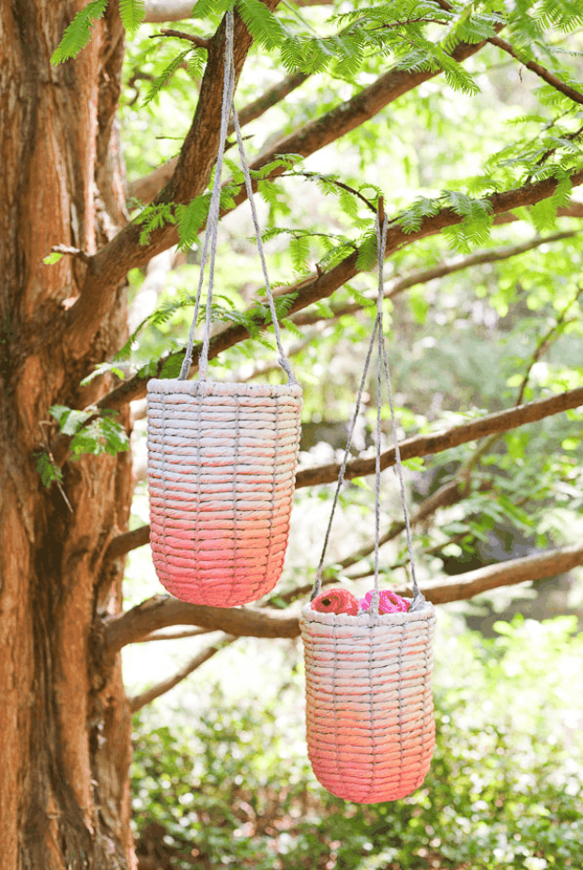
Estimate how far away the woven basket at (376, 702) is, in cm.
298.7
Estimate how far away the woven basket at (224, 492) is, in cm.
287.5
